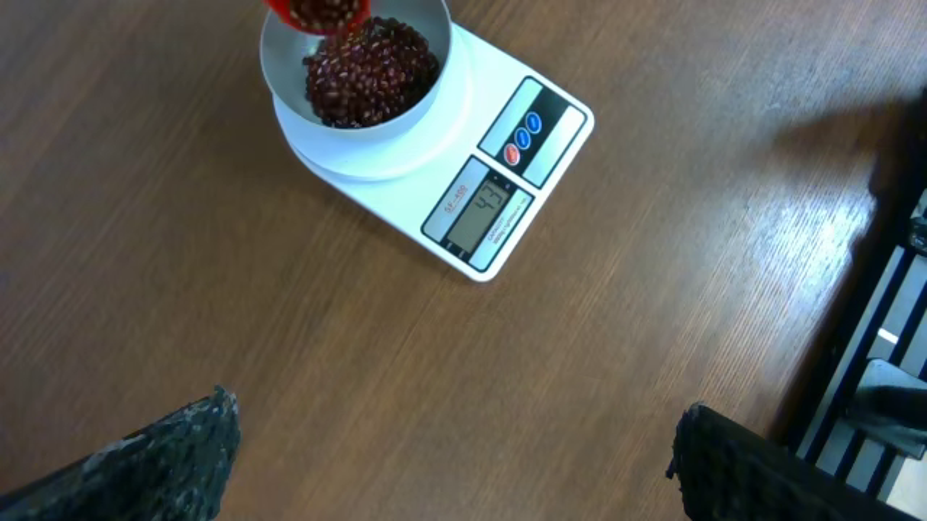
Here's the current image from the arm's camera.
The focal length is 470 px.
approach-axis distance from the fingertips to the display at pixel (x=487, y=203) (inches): 9.9
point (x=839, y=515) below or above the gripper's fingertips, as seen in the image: below
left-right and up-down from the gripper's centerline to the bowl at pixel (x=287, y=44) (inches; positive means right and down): [-4.6, -2.6]
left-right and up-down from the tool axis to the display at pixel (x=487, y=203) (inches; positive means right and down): [+0.7, +1.5]
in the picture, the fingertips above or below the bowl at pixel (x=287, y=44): below
